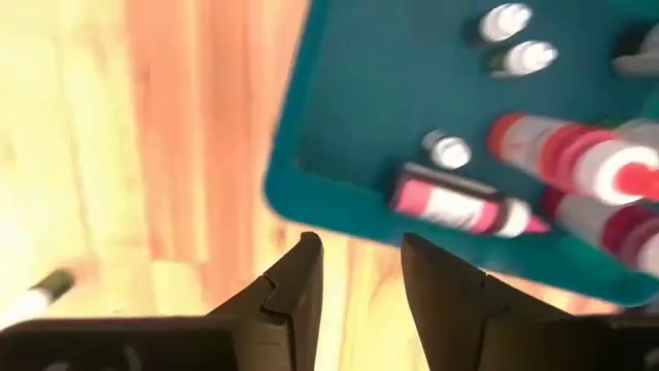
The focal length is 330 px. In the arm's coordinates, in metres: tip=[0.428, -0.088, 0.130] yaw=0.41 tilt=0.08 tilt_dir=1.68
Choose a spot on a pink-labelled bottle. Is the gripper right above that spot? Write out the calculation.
Pink-labelled bottle: pixel (453, 204)
Spot straight below the gripper: (340, 158)
Gap right in the picture: about 0.072 m
Gap up in the picture: about -0.024 m
Picture right, in the arm's axes = (cos(yaw), sin(yaw)) = (cos(0.41), sin(0.41)) = (0.917, 0.399)
Picture up, in the arm's axes = (-sin(yaw), cos(yaw)) = (-0.399, 0.917)
Move = gap right * picture right + gap up * picture up = 0.072 * (0.917, 0.399) + (-0.024) * (-0.399, 0.917) = (0.076, 0.007) m
Target = tip + move = (0.428, -0.088) + (0.076, 0.007) = (0.504, -0.081) m
Length of the move = sqrt(0.076^2 + 0.007^2) = 0.076 m
Lined up (within 0.02 m)? 0.076 >= 0.02, so no
